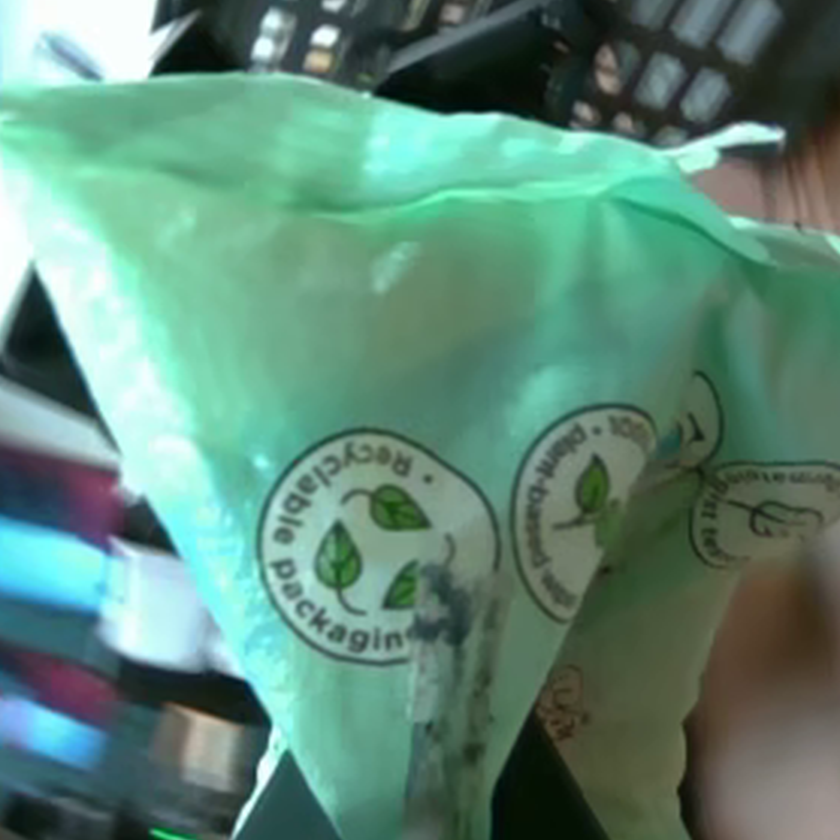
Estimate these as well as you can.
Is the printed label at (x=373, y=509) broader than 3 cm? Yes or no?
=> no
How should the mint-green pouch at (x=503, y=391) be displaced, using the camera's left/right, up/down and forward/back directions, so that it sits where the printed label at (x=373, y=509) is? I need it in cm. Positive means left and up and forward.
=> 0.9, -0.8, -0.4
